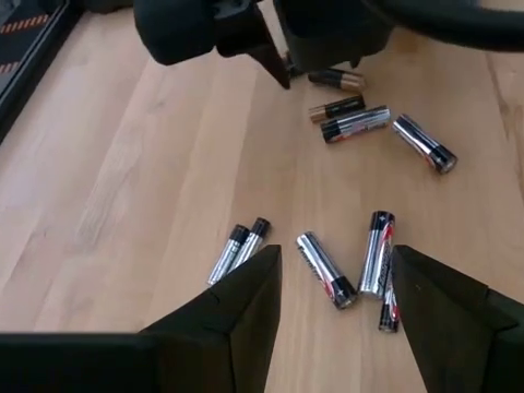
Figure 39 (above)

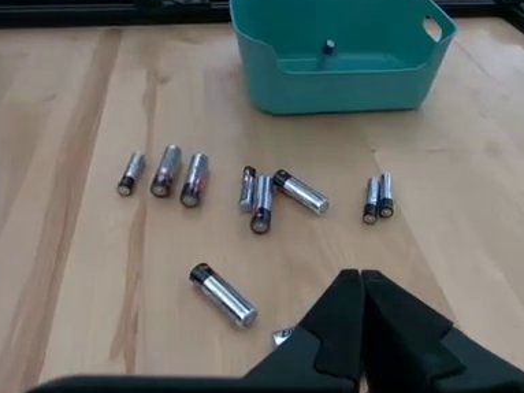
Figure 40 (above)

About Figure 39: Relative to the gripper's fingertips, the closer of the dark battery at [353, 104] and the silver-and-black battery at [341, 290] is the silver-and-black battery.
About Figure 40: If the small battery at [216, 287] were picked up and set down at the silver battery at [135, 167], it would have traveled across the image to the left.
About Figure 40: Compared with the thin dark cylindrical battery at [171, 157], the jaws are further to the right in the image.
